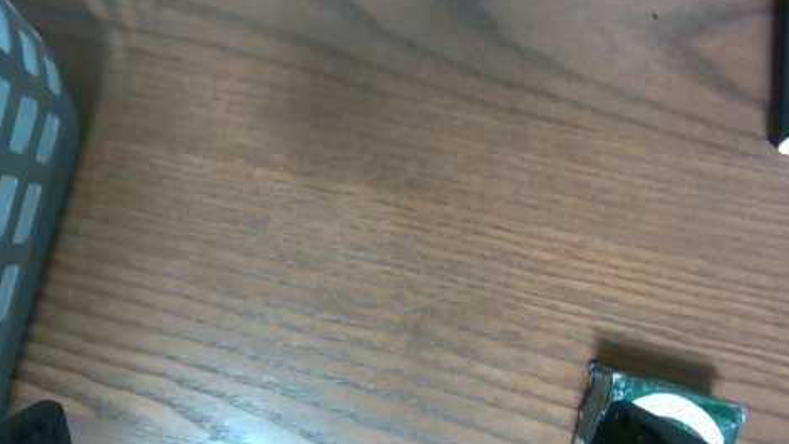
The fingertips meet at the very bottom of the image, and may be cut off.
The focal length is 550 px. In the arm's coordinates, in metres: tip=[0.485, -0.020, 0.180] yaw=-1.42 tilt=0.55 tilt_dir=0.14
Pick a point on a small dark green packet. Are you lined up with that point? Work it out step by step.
Small dark green packet: pixel (709, 416)
Where the gripper would land: (321, 341)
Offset right in the image ≈ 0.178 m
Offset up in the image ≈ -0.030 m
Image right, in the arm's axes = (cos(yaw), sin(yaw)) = (cos(-1.42), sin(-1.42)) = (0.150, -0.989)
Image up, in the arm's axes = (-sin(yaw), cos(yaw)) = (0.989, 0.150)
Move = offset right * image right + offset up * image up = 0.178 * (0.150, -0.989) + (-0.030) * (0.989, 0.150) = (-0.003, -0.181) m
New position = tip + move = (0.485, -0.020) + (-0.003, -0.181) = (0.482, -0.201) m
Distance to move = sqrt((-0.003)^2 + (-0.181)^2) = 0.181 m
Lined up (within 0.02 m)? 0.181 >= 0.02, so no
